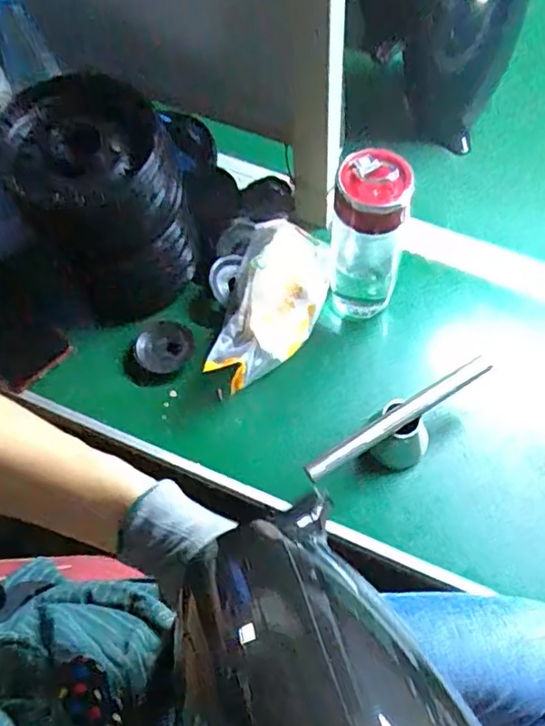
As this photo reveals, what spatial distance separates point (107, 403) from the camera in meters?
0.646

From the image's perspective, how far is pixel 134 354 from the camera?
0.651 metres

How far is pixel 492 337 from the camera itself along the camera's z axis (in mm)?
658

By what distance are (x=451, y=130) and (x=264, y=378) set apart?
0.424m

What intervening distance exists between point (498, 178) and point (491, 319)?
25.6 cm

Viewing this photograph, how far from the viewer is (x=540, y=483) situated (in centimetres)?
57.0

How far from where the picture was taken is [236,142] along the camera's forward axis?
2.498ft

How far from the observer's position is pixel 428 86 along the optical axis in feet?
2.469

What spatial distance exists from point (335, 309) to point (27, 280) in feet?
1.227

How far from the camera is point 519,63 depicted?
0.754 meters

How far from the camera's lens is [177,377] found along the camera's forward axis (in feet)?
2.092

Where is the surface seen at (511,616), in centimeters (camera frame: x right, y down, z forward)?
(18.1, 19.2, 43.3)

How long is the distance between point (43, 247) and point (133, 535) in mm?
464

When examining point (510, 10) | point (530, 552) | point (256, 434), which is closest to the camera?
point (530, 552)

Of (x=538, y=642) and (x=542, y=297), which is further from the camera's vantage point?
(x=542, y=297)

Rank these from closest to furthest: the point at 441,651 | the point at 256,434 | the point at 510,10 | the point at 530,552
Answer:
the point at 441,651 < the point at 530,552 < the point at 256,434 < the point at 510,10

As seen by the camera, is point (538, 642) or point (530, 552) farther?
point (530, 552)

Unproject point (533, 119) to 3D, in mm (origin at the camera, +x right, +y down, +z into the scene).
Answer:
(328, -301, 784)

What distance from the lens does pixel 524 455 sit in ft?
1.921

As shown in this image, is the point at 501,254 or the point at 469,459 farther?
the point at 501,254

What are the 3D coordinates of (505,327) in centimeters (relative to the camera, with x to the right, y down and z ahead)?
(25.6, -3.8, 66.3)

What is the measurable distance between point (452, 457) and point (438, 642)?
0.699ft

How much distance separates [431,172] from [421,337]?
29.1 cm
